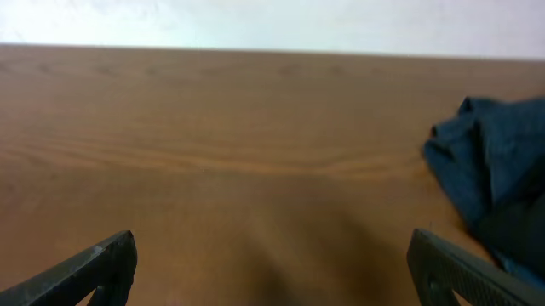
Current distance from fingertips to the navy cloth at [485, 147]? Reply in plain English.
Answer:
Estimated at 26.8 centimeters.
